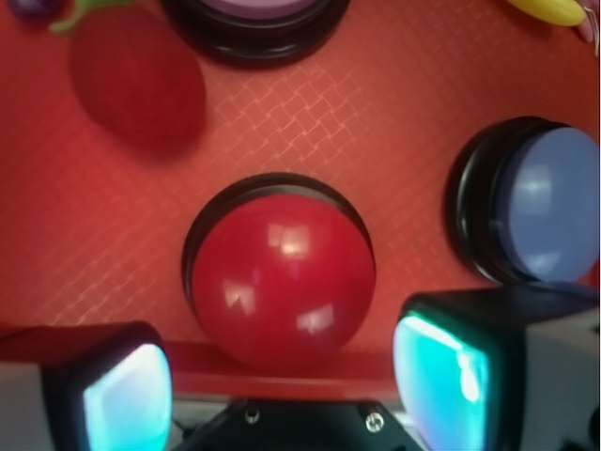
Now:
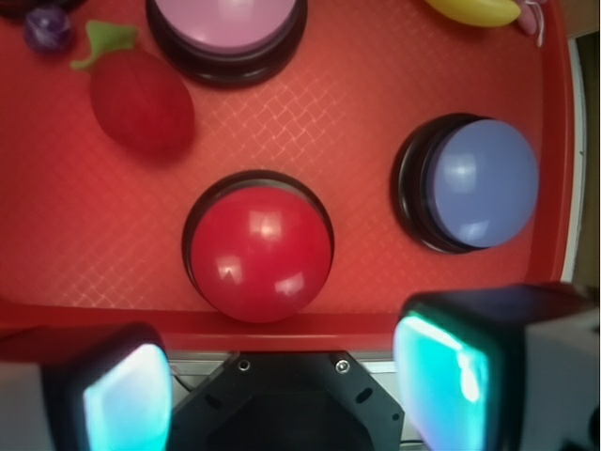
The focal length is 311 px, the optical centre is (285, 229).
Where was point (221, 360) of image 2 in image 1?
[224, 403]
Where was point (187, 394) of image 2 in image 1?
[181, 440]
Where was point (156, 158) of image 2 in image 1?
[155, 151]
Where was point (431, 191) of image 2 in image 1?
[503, 212]
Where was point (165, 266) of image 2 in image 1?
[160, 286]
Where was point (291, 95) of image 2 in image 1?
[329, 81]
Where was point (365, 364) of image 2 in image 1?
[398, 415]
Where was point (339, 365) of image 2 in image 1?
[370, 420]
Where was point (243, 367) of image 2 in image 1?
[251, 416]
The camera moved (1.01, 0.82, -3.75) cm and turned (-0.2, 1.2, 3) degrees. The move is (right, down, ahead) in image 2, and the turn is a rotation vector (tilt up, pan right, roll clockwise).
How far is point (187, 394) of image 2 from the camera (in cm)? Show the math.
In image 1: (181, 440)
Lens distortion: too large to triangulate
Depth: about 19.1 cm
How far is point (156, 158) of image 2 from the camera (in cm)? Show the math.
In image 1: (155, 151)
Lens distortion: small
Corrected for the turn = (155, 151) rotated by (0.2, -1.2, -3) degrees = (143, 156)
Parallax in x = 143 - 156 = -13 px
Pixels from centre = 143 - 285 = -142 px
Depth = (focal length * move right - pixels from centre * move ahead) / parallax = (311 * 1.01 - (-142) * (-3.75)) / (-13) = (314.11 - 532.5) / (-13) = -218.39 / (-13) = 16.8 cm
